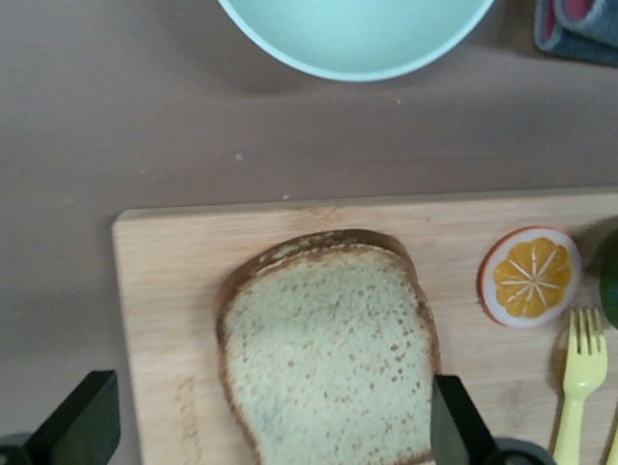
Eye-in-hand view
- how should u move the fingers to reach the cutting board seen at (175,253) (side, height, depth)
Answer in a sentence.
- Move the gripper 0.056 m to the left, 0.019 m up and 0.099 m forward.
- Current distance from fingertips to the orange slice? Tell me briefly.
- Something like 0.175 m.
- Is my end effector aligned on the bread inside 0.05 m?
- yes
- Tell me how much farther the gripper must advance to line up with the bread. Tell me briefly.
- 0.104 m.
